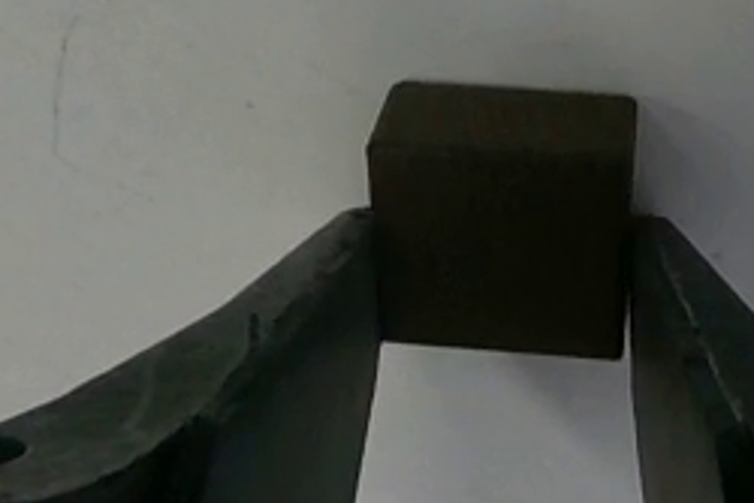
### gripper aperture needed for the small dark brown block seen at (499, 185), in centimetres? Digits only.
3

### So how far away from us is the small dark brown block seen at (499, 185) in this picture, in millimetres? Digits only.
133

